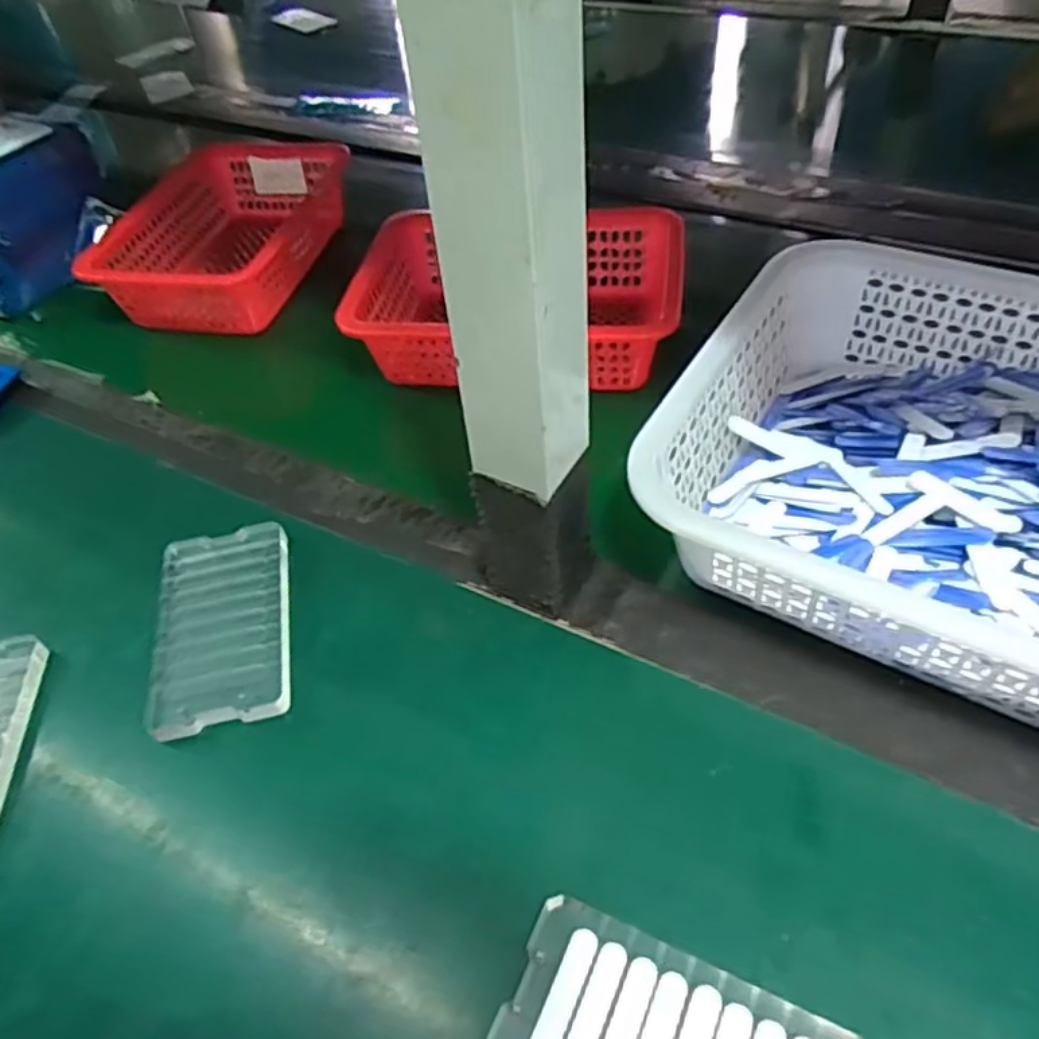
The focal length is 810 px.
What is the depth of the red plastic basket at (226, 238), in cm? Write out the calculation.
Edges: (135, 324), (333, 144)
Actual size ≈ 23.1 cm
Apparent size = sqrt((333 - 135)^2 + (324 - 144)^2) = 268 px
Depth = focal length * actual size / apparent size = 810 * 23.1 / 268 = 69.8 cm
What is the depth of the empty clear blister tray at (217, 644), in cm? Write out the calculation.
Edges: (198, 536), (197, 735)
Actual size ≈ 10.7 cm
Apparent size = sqrt((198 - 197)^2 + (735 - 536)^2) = 199 px
Depth = focal length * actual size / apparent size = 810 * 10.7 / 199 = 43.6 cm
